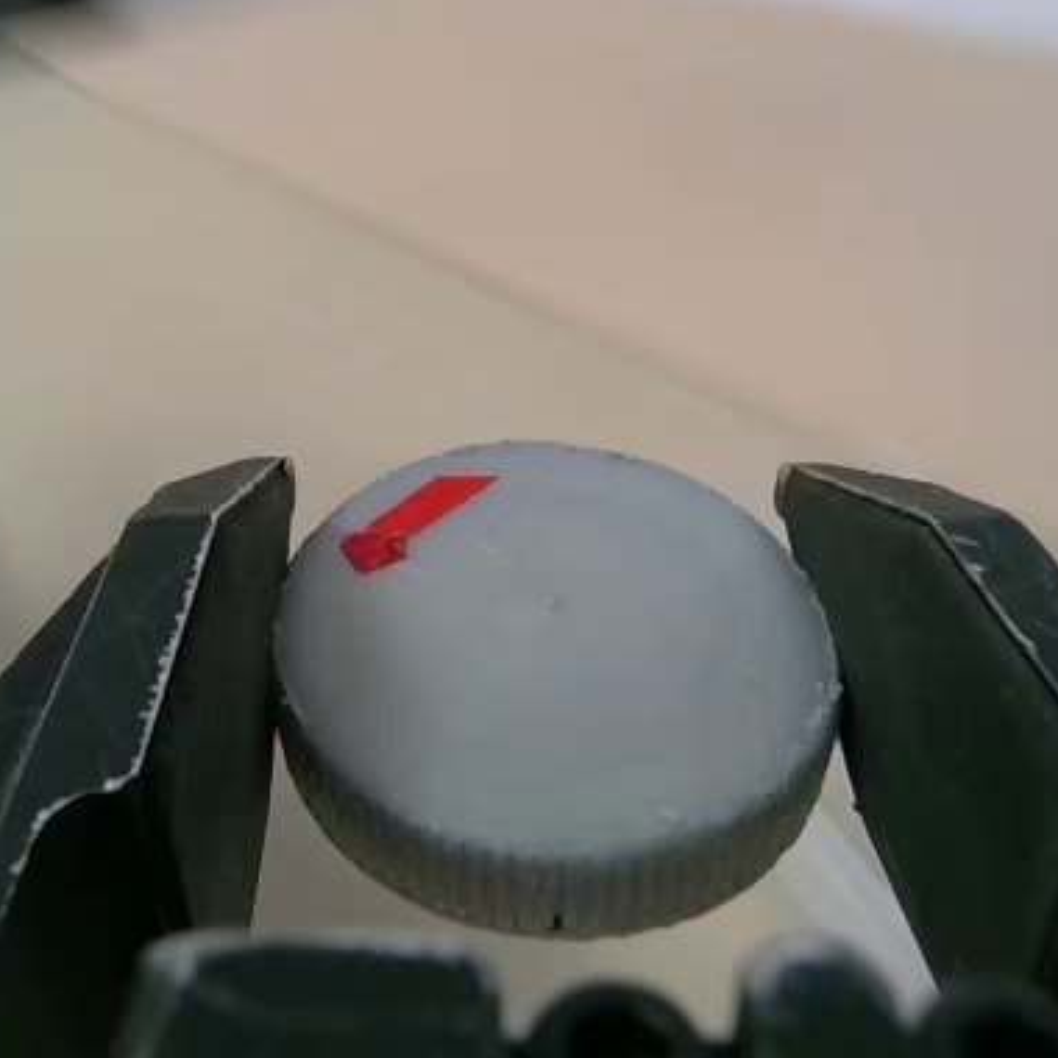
**Quick one: is the round grey lid under 9 centimeters wide?**
Yep.

